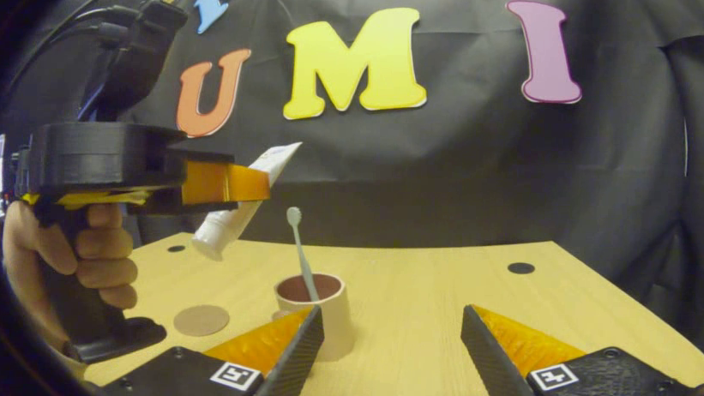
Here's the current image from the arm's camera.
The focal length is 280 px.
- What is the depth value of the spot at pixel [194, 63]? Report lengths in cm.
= 74.3
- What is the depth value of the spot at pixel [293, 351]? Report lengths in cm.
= 9.6
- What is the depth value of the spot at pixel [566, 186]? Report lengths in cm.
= 46.1
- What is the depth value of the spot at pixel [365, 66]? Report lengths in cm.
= 56.9
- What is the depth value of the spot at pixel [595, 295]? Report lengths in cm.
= 26.8
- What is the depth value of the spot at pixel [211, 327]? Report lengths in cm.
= 31.8
